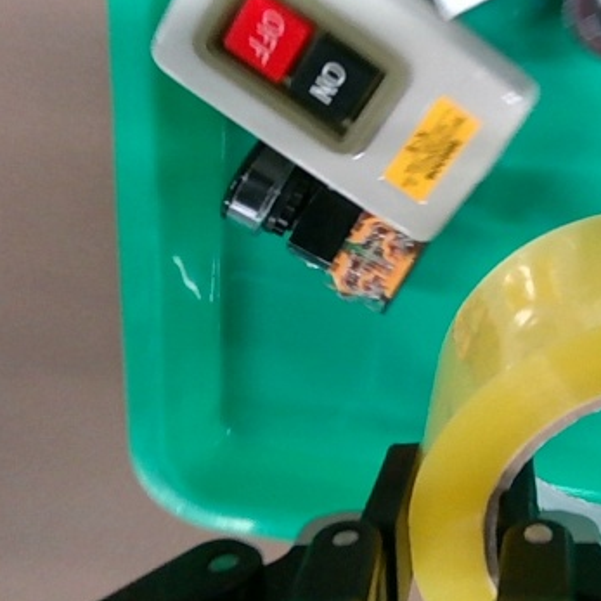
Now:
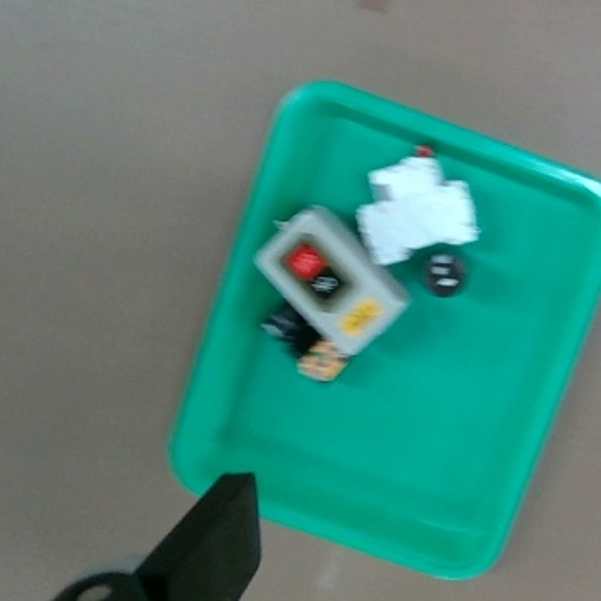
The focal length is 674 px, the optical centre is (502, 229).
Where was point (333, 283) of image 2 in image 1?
[348, 74]
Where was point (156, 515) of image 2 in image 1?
[159, 544]
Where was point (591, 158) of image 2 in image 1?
out of view
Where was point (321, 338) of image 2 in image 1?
[357, 211]
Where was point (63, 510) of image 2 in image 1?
[10, 556]
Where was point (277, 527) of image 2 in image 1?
hidden
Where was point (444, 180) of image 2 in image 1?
out of view
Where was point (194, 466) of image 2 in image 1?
[182, 483]
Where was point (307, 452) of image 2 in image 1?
[382, 420]
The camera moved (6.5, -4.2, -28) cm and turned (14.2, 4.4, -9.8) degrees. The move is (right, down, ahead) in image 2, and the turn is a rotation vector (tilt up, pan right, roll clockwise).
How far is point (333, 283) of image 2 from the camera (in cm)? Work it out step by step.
In image 1: (348, 74)
Lens distortion: small
With the camera's turn undone = (348, 74) rotated by (-14.2, -4.4, 9.8) degrees = (312, 214)
Parallax in y = 214 − 283 = -69 px
Pixels from centre = 214 − 229 = -15 px
Depth = (focal length × move down − pixels from centre × move ahead) / parallax = (674 × (-4.2) − (-15) × (-28)) / (-69) = (-2830.8 − 420) / (-69) = -3250.8 / (-69) = 47.1 cm
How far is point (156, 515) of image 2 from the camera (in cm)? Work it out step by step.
In image 1: (159, 544)
Lens distortion: small
With the camera's turn undone = (159, 544) rotated by (-14.2, -4.4, 9.8) degrees = (-48, 716)
Parallax in x = -48 − 156 = -204 px
Pixels from centre = -48 − 502 = -550 px
Depth = (focal length × move right − pixels from centre × move ahead) / parallax = (674 × 6.5 − (-550) × (-28)) / (-204) = (4381 − 15400) / (-204) = -11019 / (-204) = 54.0 cm
